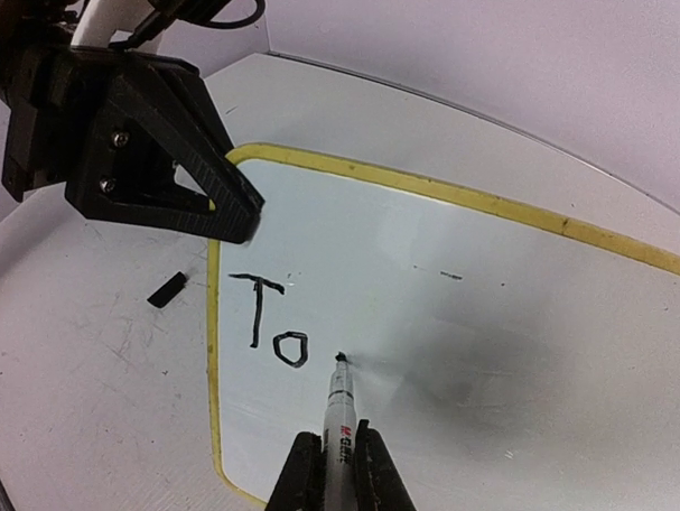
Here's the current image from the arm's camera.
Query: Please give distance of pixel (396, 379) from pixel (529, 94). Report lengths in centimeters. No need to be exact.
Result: Roughly 50 cm.
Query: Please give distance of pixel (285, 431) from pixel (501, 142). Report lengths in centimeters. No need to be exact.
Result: Roughly 45 cm.
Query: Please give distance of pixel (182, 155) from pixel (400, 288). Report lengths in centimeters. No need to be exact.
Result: Roughly 9 cm.
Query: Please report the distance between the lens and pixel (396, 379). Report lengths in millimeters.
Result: Roughly 140 mm.
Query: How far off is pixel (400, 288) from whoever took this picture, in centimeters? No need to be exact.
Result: Roughly 13 cm.
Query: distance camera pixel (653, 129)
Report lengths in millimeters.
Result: Roughly 372 mm.
